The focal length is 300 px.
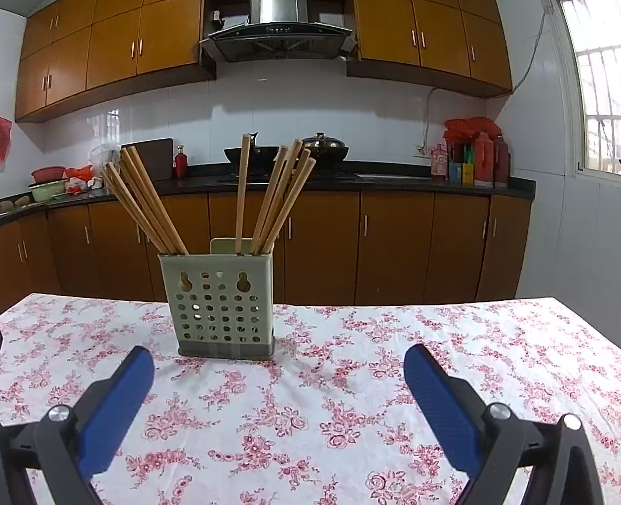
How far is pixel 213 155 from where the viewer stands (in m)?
1.87

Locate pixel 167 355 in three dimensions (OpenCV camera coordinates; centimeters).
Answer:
(-18.7, 13.5, 35.2)

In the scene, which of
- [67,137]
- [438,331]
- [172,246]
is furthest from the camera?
[67,137]

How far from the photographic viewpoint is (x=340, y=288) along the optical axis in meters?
1.59

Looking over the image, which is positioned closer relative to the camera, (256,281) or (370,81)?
(256,281)

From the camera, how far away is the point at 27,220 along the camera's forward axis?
1.17 m

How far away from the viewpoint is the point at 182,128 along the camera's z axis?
71.14 inches

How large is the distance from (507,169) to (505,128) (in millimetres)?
322

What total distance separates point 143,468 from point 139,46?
6.577ft

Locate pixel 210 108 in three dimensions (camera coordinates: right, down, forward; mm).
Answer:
(-643, -971, 1787)

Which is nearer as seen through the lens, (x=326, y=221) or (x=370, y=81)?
(x=326, y=221)

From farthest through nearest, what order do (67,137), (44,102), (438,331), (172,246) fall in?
(67,137) > (44,102) > (438,331) > (172,246)

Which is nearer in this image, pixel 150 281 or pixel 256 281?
pixel 256 281

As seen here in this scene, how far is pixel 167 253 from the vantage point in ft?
1.03

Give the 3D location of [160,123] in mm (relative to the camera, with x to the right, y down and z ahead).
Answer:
(-1012, -912, 1783)

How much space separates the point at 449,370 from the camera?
34.0 centimetres

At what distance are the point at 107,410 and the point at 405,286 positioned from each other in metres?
1.66

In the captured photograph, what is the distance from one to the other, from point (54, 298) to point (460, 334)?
0.77 m

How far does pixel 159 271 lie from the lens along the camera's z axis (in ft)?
4.92

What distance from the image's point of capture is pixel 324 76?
1780 millimetres

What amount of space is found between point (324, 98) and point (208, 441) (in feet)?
6.55

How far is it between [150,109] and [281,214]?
81.03 inches

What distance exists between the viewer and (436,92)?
72.20 inches
